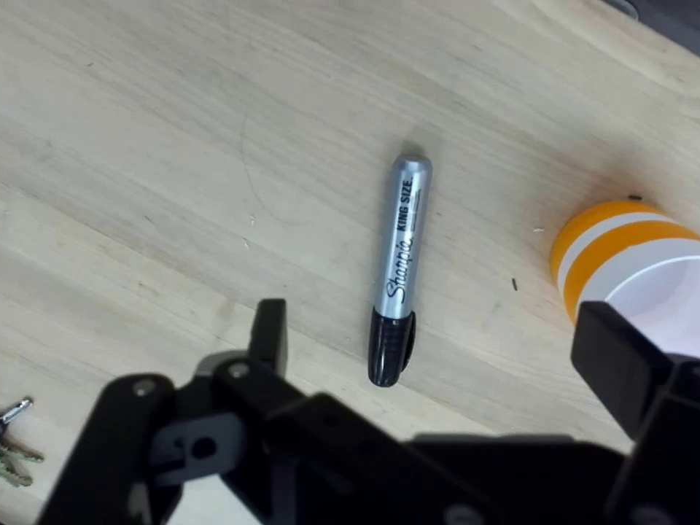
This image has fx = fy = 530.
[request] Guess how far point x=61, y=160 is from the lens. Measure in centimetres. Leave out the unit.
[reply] 30.9
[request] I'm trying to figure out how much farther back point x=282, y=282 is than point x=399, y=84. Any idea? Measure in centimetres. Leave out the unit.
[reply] 5.3
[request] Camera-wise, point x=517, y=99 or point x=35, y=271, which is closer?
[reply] point x=517, y=99
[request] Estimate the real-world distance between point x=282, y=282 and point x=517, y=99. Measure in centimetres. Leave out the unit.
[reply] 16.6
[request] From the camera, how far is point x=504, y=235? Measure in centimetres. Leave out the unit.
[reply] 30.0
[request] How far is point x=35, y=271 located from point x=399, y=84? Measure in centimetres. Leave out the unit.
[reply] 25.9
